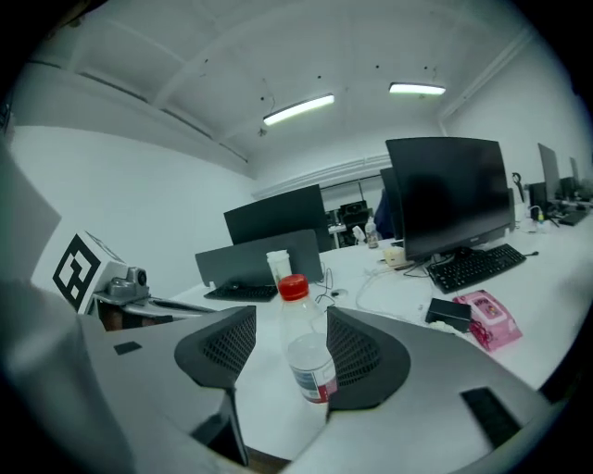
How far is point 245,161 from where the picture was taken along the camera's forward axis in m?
3.191

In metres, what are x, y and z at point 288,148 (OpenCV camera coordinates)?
(-0.137, -2.181, 3.045)

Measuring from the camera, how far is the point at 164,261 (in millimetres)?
1234

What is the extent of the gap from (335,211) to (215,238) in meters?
2.762

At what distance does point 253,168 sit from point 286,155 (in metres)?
0.958

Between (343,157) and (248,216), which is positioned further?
(343,157)

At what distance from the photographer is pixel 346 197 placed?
3.271 meters

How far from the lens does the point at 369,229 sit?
0.888m

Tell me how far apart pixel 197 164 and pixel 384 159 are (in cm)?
356.9

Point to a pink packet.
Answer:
(489,319)

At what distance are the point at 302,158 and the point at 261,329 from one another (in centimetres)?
342.0

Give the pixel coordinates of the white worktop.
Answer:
(264,402)

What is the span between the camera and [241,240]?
0.828 m

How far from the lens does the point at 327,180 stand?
9.665 ft

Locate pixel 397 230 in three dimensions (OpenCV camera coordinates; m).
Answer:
(0.509, -0.043, 0.597)

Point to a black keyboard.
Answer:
(473, 266)

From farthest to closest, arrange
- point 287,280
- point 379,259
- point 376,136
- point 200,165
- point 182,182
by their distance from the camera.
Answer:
point 376,136
point 200,165
point 182,182
point 379,259
point 287,280

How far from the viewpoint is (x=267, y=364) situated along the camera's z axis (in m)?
0.249

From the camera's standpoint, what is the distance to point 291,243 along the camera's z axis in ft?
2.010

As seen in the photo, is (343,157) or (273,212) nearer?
(273,212)

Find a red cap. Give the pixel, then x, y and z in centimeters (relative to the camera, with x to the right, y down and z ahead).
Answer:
(294, 288), at (0.0, 4.9, 13.3)
